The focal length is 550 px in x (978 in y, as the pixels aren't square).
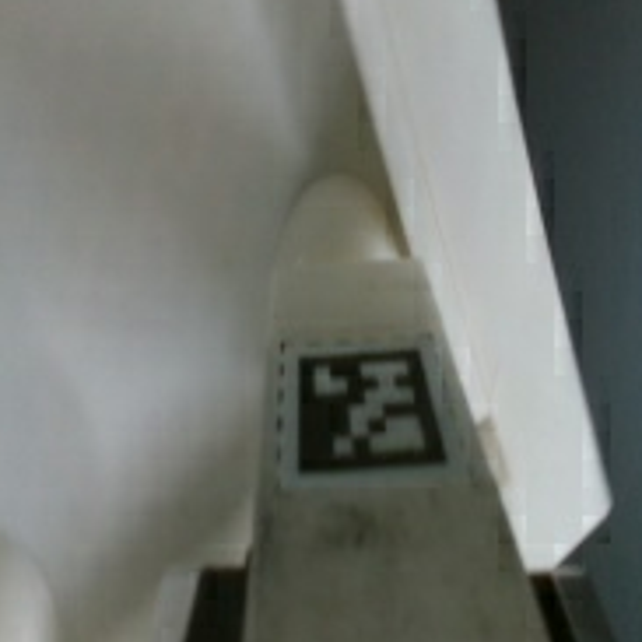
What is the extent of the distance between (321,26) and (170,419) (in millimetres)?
73

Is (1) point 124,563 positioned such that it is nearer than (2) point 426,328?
No

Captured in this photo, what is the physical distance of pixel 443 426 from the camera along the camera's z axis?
0.080 meters

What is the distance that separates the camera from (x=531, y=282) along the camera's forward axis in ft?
0.406

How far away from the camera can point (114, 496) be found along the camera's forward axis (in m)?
0.161

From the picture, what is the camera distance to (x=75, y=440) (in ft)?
0.514

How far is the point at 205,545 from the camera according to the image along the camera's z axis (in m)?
0.165

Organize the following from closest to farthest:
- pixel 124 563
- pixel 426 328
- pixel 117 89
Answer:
pixel 426 328 < pixel 117 89 < pixel 124 563

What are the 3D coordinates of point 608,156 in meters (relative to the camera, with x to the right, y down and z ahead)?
(0.078, -0.025, 0.149)

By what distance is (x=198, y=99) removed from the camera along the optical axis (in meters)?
0.139

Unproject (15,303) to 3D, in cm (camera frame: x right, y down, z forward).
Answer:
(-8.0, -0.3, 14.8)

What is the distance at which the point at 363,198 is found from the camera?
5.67 inches

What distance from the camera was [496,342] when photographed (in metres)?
0.126

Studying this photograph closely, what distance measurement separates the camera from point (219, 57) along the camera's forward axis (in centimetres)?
13.7

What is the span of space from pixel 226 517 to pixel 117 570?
0.109ft

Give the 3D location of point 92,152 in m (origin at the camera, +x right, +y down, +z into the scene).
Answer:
(-0.057, -0.024, 0.141)

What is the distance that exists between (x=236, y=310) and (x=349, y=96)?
1.73 inches

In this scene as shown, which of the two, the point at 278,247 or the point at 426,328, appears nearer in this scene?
the point at 426,328

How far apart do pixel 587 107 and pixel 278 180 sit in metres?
0.083

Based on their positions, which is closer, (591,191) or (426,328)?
(426,328)

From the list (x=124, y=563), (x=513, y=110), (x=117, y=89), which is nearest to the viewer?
(x=513, y=110)
